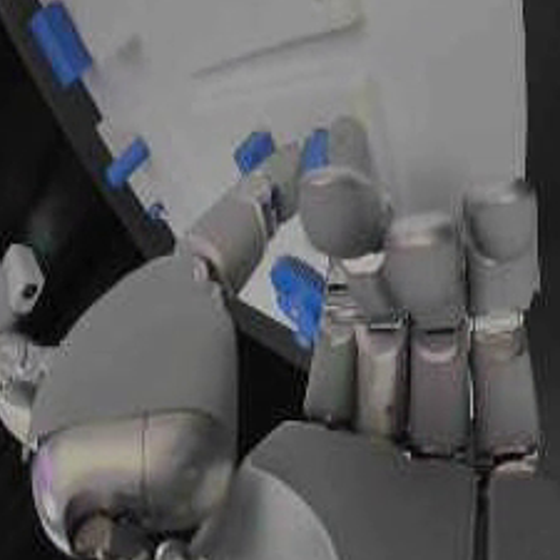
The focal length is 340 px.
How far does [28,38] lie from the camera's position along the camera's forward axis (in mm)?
383

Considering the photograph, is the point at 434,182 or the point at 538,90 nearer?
the point at 538,90

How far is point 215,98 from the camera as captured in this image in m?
0.168

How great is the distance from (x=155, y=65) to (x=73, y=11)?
0.323 feet

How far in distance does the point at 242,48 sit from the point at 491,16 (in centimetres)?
9.5

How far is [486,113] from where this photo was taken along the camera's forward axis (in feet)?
0.290

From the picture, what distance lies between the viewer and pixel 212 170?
21.8cm

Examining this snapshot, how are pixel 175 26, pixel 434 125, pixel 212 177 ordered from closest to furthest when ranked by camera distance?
1. pixel 434 125
2. pixel 175 26
3. pixel 212 177

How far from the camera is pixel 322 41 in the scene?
4.30 inches

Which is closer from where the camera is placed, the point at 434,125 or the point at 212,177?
the point at 434,125

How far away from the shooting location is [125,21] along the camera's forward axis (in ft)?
0.540

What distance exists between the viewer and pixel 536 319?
132 mm

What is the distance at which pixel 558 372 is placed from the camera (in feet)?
0.462

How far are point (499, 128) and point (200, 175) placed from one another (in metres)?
0.195

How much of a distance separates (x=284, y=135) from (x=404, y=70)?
0.199ft

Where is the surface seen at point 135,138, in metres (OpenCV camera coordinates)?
(-0.119, -0.091, 0.253)

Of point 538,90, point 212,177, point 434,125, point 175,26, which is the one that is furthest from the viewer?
point 212,177

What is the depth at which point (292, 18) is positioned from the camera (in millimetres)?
102

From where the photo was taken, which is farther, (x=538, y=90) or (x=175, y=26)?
(x=175, y=26)

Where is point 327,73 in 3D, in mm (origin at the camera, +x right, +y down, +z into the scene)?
(18, -63, 118)

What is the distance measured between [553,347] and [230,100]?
0.624 ft

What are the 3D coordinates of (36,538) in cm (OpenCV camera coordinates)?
(-78.6, 69.1, 82.3)

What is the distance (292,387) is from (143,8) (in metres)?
0.733
